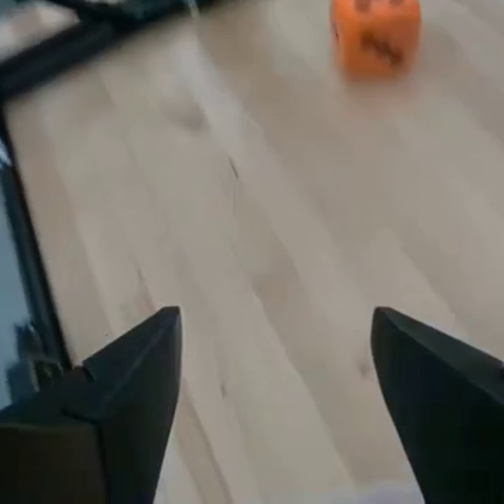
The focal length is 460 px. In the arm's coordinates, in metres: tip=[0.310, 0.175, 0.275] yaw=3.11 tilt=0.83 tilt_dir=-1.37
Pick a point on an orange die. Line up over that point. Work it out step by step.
Orange die: pixel (374, 23)
Spot straight below the gripper: (341, 425)
Gap right in the image ~ 0.068 m
Gap up in the image ~ 0.371 m
Image right, in the arm's axes = (cos(yaw), sin(yaw)) = (cos(3.11), sin(3.11)) = (-1.000, 0.032)
Image up, in the arm's axes = (-sin(yaw), cos(yaw)) = (-0.032, -1.000)
Move = gap right * image right + gap up * image up = 0.068 * (-1.000, 0.032) + 0.371 * (-0.032, -1.000) = (-0.080, -0.369) m
Target = tip + move = (0.310, 0.175) + (-0.080, -0.369) = (0.230, -0.194) m
Length of the move = sqrt((-0.080)**2 + (-0.369)**2) = 0.378 m
Lined up to begin with (within 0.02 m)? 0.378 >= 0.02, so no
